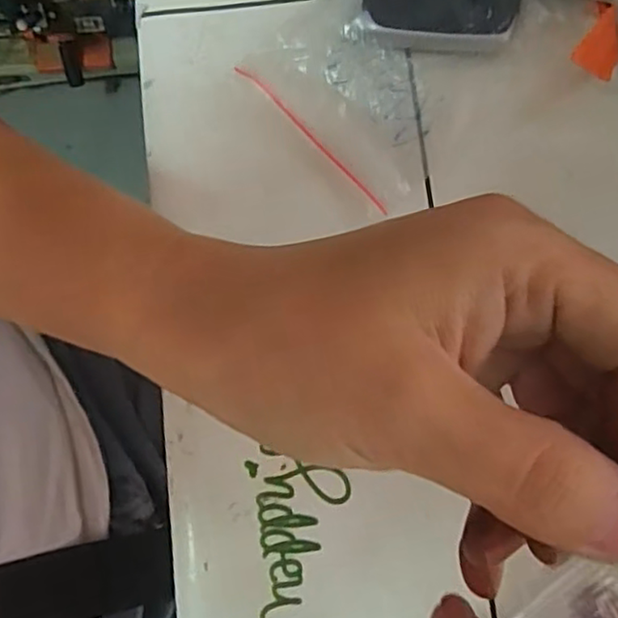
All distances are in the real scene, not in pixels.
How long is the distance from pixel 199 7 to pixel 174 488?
17.9 centimetres

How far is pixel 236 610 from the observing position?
0.226m

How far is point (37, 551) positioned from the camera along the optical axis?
0.300 m

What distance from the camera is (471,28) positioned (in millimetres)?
225

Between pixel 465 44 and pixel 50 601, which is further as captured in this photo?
pixel 50 601

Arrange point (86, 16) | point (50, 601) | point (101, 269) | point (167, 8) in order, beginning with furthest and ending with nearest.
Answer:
point (86, 16) > point (50, 601) > point (167, 8) > point (101, 269)

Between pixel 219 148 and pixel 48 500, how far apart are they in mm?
186

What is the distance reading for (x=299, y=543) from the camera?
0.227 meters

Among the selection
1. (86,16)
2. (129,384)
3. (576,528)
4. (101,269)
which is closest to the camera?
(576,528)

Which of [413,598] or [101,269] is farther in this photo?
[413,598]

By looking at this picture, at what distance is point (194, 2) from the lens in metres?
0.245

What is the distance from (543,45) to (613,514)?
7.12 inches

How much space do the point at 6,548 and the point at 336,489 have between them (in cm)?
15.5

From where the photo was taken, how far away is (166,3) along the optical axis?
24.5cm

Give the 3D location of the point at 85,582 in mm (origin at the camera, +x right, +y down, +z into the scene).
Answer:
(-99, 121, 308)

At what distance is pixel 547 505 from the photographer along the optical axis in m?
0.112

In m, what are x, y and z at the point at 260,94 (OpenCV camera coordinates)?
(-0.018, -0.080, 0.236)

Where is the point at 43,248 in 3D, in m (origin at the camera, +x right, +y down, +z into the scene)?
(-0.065, -0.015, 0.161)

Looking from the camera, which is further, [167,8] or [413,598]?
[167,8]

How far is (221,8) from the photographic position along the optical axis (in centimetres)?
24.5

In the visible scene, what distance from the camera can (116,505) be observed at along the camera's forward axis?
0.341 meters

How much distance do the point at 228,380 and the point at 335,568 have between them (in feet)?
0.401

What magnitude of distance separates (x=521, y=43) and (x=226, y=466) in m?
0.187
